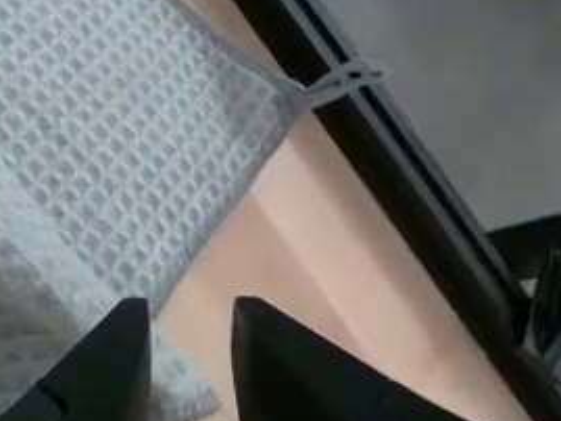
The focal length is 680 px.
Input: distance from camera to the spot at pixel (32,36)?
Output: Roughly 21.9cm.
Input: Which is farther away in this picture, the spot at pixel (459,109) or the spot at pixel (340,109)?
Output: Farther: the spot at pixel (459,109)
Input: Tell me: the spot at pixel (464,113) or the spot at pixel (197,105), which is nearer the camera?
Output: The spot at pixel (197,105).
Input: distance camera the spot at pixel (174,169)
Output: It's roughly 23.8cm from the lens.
